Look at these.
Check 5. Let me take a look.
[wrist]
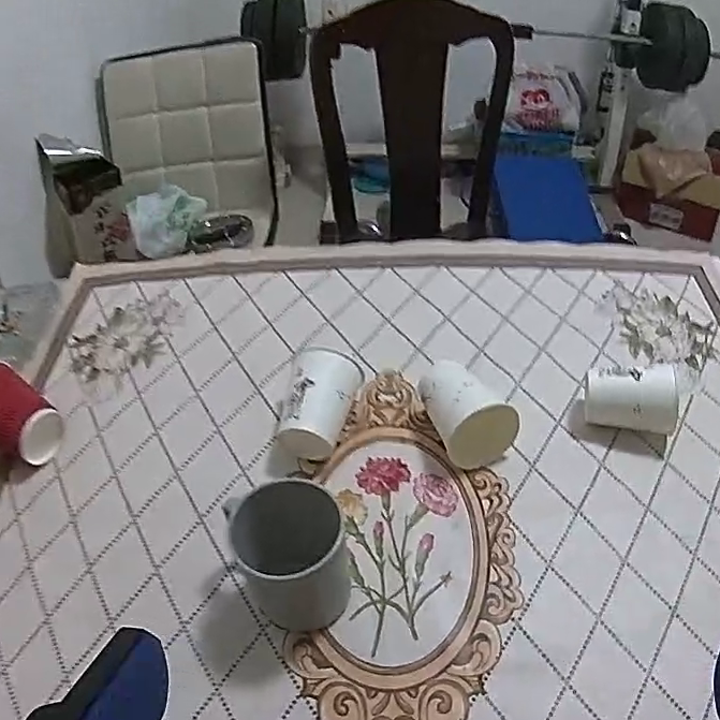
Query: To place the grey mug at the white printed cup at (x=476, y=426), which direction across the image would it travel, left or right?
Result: right
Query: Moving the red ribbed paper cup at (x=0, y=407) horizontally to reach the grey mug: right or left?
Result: right
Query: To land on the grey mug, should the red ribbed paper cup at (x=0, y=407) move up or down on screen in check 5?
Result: down
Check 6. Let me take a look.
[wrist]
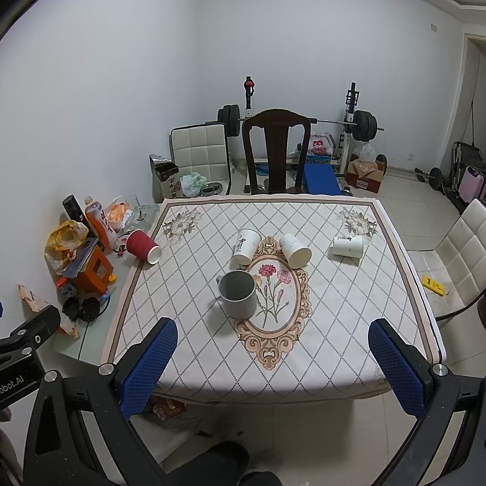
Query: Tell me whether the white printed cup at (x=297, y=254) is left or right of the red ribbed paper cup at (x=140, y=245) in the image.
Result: right
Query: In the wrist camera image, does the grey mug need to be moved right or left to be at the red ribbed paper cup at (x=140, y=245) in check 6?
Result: left
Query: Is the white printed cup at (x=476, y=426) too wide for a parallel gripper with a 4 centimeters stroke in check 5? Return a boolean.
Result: True
